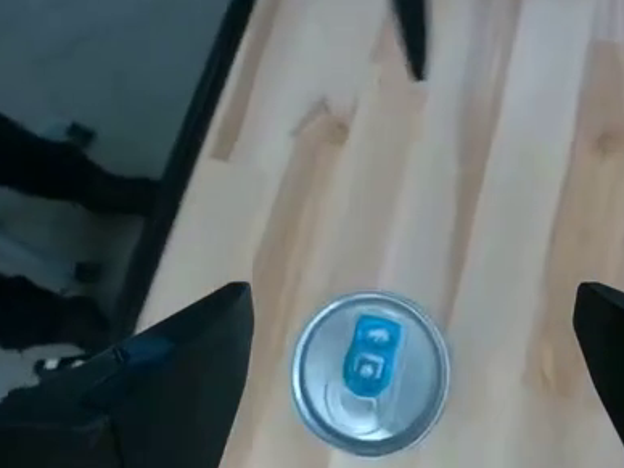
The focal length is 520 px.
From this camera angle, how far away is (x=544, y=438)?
0.260 meters

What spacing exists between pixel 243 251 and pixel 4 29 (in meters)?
1.773

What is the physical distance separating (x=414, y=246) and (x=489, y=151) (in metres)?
0.074

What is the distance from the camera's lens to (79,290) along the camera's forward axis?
1.356 meters

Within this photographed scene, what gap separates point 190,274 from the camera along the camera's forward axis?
1.130ft

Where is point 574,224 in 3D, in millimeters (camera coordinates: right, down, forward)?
(149, -5, 282)

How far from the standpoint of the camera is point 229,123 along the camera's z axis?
36.7 cm

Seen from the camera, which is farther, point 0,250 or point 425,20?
point 0,250

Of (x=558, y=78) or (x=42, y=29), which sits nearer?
(x=558, y=78)

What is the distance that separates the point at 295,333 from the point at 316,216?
0.237ft

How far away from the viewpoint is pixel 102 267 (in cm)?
136.6

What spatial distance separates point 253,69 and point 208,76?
3.4cm

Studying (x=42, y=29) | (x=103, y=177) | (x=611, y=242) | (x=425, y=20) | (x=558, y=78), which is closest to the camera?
(x=425, y=20)

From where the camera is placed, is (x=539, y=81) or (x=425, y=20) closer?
(x=425, y=20)

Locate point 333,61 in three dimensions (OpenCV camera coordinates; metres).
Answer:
(0.016, -0.117, 0.356)

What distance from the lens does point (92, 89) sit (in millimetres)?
1565

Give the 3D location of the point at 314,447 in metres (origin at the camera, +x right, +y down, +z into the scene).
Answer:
(0.002, 0.118, 0.294)

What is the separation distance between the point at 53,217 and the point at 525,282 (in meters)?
1.403

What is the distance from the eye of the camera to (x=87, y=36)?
5.333 ft

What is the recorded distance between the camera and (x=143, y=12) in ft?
5.227

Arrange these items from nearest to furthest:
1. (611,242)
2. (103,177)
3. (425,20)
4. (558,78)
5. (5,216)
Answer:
(425,20), (611,242), (558,78), (103,177), (5,216)

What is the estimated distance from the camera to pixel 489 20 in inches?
13.04

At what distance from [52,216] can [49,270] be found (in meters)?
0.174
